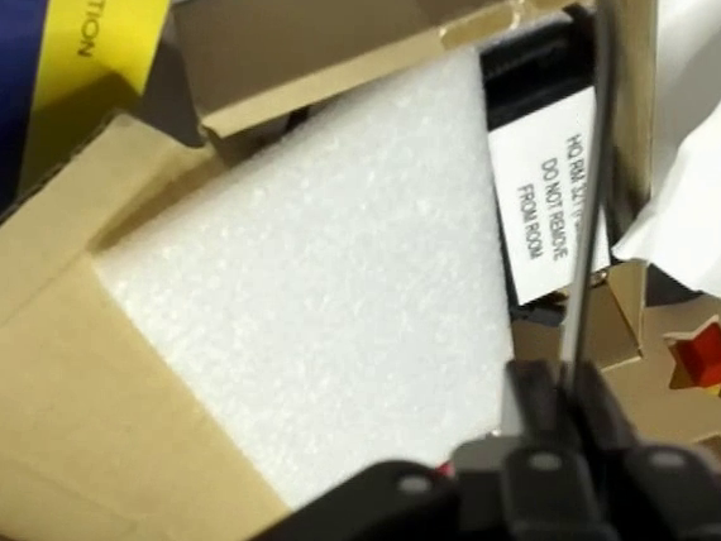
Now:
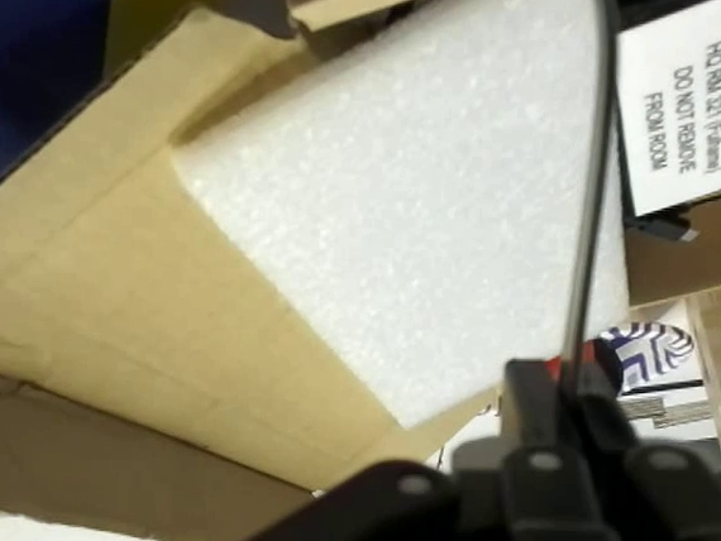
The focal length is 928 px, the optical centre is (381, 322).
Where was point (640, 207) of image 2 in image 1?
[522, 296]
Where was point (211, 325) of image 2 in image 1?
[129, 439]
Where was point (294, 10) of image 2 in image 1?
[204, 119]
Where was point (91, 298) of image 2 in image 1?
[11, 415]
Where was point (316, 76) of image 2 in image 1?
[228, 178]
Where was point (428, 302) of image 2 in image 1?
[337, 402]
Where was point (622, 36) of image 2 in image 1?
[494, 133]
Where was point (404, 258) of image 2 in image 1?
[314, 356]
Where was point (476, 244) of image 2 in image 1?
[380, 338]
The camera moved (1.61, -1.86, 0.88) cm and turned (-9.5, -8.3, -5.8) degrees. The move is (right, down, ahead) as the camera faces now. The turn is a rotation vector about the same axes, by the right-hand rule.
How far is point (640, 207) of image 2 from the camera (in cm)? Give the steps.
In image 1: (522, 296)
Lens distortion: small
Corrected for the turn = (522, 296) rotated by (9.5, 8.3, 5.8) degrees = (678, 159)
Shift in y = 159 - 207 = -48 px
Pixels from centre = 159 - 322 = -163 px
Depth = (focal length * move down - pixels from centre * move ahead) / shift = (928 * (-1.86) - (-163) * 0.88) / (-48) = (-1726.08 - (-143.44)) / (-48) = -1582.64 / (-48) = 33.0 cm
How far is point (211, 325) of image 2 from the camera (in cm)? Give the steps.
In image 1: (129, 439)
Lens distortion: small
Corrected for the turn = (129, 439) rotated by (9.5, 8.3, 5.8) degrees = (267, 265)
Shift in y = 265 - 325 = -60 px
Pixels from centre = 265 - 322 = -57 px
Depth = (focal length * move down - pixels from centre * move ahead) / shift = (928 * (-1.86) - (-57) * 0.88) / (-60) = (-1726.08 - (-50.16)) / (-60) = -1675.92 / (-60) = 27.9 cm
